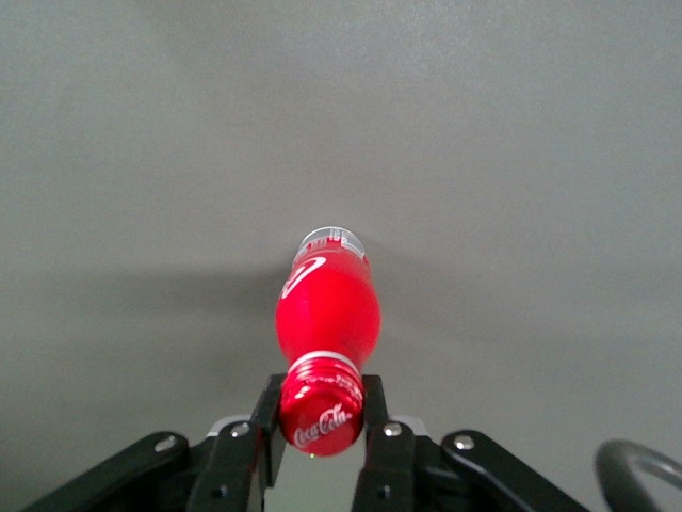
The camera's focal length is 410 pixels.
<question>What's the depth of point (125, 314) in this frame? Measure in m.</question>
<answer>approximately 0.304 meters</answer>
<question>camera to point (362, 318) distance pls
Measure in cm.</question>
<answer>approximately 17.2 centimeters</answer>
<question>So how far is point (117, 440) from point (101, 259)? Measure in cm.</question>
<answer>approximately 15.4 centimeters</answer>
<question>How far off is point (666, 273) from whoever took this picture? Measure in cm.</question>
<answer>approximately 31.0 centimeters</answer>
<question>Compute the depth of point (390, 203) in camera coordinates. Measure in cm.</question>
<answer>approximately 29.0 centimeters</answer>
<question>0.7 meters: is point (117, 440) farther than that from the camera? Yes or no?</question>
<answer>no</answer>
